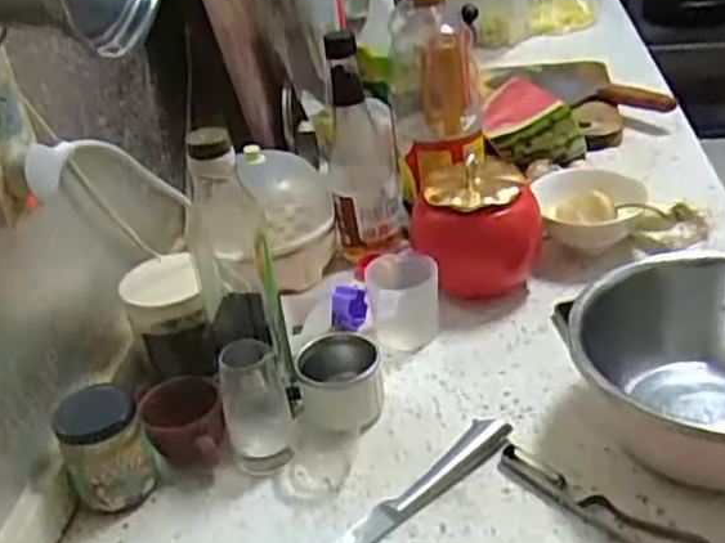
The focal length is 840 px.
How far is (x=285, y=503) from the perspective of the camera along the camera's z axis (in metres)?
0.631

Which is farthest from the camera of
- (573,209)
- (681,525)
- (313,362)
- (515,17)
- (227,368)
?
(515,17)

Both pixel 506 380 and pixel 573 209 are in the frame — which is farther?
pixel 573 209

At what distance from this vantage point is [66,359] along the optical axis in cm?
68.5

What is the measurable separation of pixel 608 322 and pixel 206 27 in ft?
1.654

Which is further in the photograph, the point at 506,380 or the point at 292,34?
the point at 292,34

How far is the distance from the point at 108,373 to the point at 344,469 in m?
0.231

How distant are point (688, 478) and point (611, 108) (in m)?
0.692

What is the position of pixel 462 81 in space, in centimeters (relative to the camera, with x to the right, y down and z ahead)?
(11.9, -22.5, 98.5)

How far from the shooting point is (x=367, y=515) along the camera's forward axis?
2.001 ft

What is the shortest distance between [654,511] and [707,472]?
0.194ft

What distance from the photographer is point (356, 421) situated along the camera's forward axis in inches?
27.08

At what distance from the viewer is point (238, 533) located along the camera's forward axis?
0.615 m

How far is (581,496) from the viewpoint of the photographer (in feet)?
1.958

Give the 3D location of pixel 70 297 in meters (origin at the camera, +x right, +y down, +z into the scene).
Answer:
(-0.240, 0.022, 0.696)

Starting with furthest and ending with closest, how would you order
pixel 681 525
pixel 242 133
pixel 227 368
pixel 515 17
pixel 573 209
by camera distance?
pixel 515 17 → pixel 242 133 → pixel 573 209 → pixel 227 368 → pixel 681 525

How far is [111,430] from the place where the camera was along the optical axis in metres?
0.625

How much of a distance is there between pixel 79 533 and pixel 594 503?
1.244ft

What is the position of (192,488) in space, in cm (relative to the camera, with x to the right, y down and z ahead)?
(-13.3, 16.9, 66.0)

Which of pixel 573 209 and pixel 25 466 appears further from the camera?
pixel 573 209

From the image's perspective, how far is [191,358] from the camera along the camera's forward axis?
2.391 ft

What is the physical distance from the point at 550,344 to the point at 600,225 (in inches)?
6.33

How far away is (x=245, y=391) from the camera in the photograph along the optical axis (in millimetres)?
654
